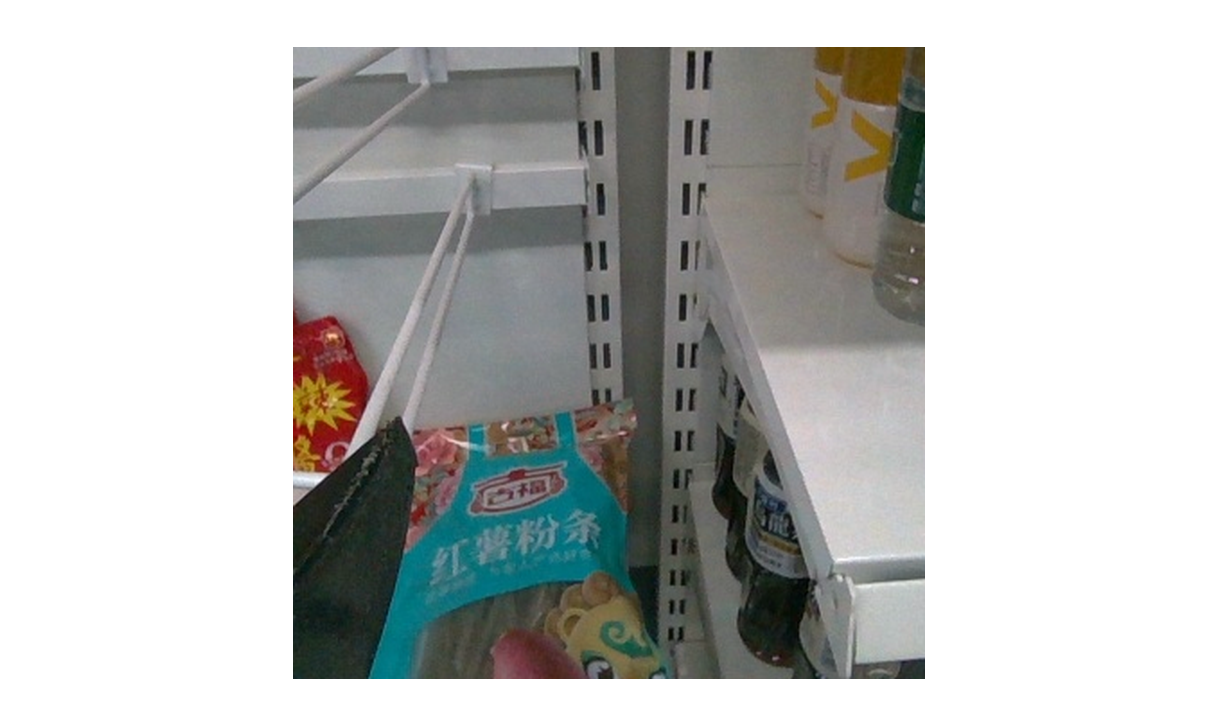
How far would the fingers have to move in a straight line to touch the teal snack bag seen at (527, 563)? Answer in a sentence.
The Euclidean distance from the gripper fingertips to the teal snack bag seen at (527, 563) is 436 mm.
